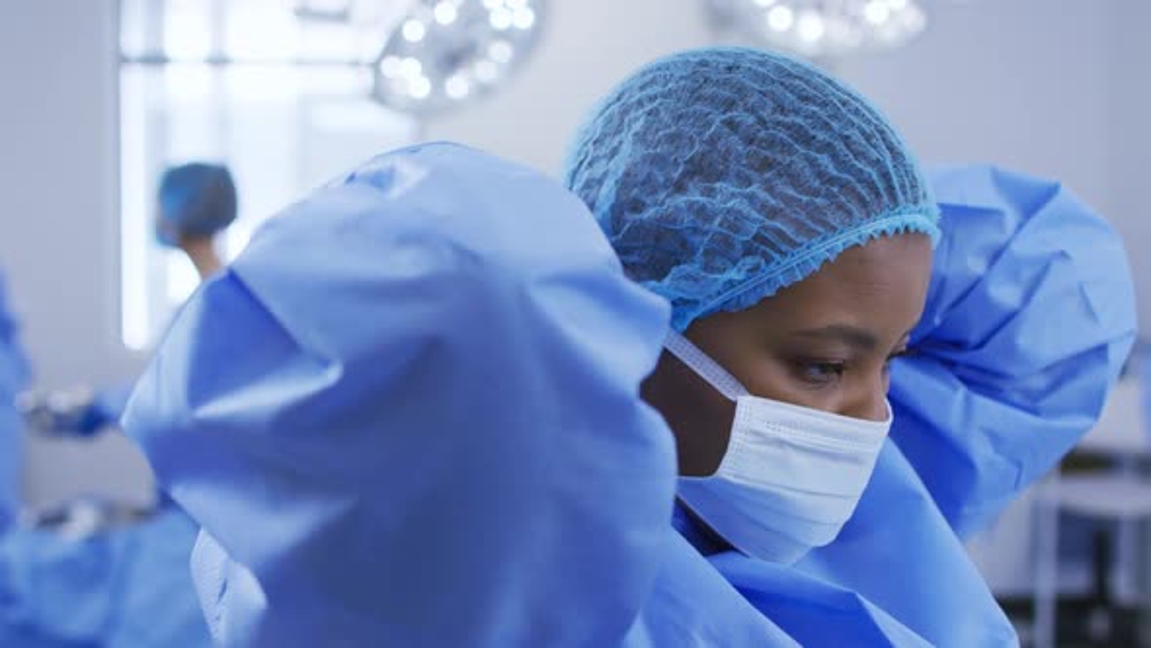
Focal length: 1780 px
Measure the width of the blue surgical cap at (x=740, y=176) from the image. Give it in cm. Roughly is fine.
22 centimetres, roughly.
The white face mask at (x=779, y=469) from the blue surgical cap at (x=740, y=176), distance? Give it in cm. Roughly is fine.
roughly 18 centimetres
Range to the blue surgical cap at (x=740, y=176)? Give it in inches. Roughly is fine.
The blue surgical cap at (x=740, y=176) sits about 42 inches away.
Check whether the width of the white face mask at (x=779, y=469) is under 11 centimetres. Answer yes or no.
No
